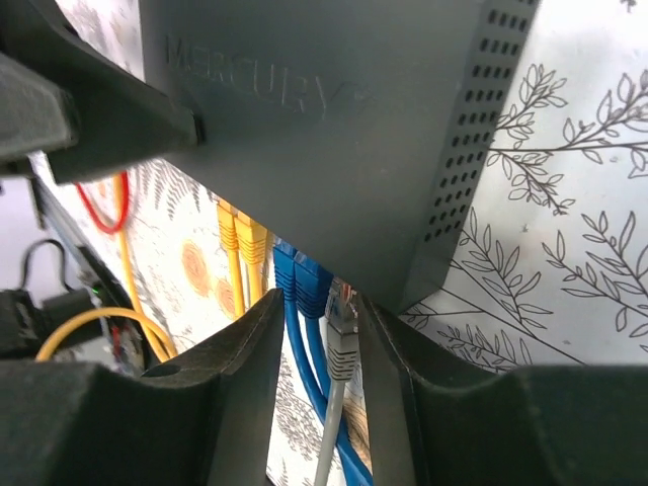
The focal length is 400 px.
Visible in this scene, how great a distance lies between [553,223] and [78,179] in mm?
183

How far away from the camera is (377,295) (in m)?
0.11

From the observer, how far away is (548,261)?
0.331 feet

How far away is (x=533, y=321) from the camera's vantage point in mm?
108

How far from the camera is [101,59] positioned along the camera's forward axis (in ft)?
0.52

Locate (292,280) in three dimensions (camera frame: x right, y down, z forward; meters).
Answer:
(-0.013, 0.013, 0.156)

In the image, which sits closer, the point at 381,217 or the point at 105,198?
the point at 381,217

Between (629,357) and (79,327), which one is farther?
(79,327)

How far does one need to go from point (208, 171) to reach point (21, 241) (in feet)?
2.17

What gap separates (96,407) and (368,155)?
84mm

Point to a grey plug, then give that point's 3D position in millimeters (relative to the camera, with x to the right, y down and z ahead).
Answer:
(341,330), at (7, 31, 151)

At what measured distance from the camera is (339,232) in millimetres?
117

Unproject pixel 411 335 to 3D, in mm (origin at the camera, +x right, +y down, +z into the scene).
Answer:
(21, 22, 98)

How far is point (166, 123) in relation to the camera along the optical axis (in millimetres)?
157

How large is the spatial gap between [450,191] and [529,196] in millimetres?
21

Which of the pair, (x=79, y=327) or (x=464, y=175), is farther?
(x=79, y=327)

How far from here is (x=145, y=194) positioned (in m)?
0.29

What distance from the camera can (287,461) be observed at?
0.783 feet
